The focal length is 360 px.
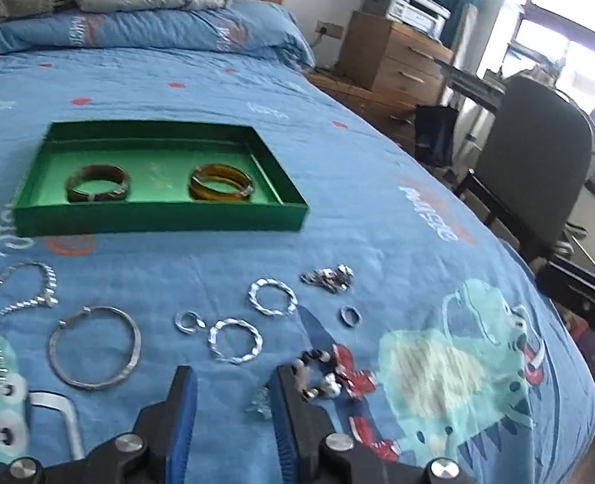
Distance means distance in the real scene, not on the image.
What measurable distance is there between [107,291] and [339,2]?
2098mm

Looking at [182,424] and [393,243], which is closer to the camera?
[182,424]

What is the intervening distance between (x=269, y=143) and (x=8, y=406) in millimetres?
527

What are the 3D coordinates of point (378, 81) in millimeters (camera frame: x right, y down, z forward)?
(459, -856, 1724)

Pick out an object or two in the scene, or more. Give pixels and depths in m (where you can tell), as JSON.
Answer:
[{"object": "beaded bracelet", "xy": [317, 375]}, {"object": "large bangle", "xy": [95, 349]}, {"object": "green tray", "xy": [158, 220], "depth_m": 0.313}, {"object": "dark bangle", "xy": [98, 185]}, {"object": "amber bangle", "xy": [222, 182]}]

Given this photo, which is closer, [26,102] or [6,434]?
[6,434]

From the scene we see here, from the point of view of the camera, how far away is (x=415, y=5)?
1.57 metres

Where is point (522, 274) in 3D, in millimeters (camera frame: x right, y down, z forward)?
(407, 44, 540)

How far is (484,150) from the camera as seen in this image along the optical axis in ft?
3.68

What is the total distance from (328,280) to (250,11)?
1.38m

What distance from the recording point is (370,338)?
1.000 ft

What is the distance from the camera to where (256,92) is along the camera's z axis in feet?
2.82

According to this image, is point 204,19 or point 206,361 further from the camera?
point 204,19

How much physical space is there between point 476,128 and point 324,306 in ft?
6.48

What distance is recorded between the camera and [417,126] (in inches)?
71.98

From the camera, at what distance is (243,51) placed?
49.19 inches

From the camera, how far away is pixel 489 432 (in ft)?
0.89

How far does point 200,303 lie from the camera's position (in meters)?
0.27
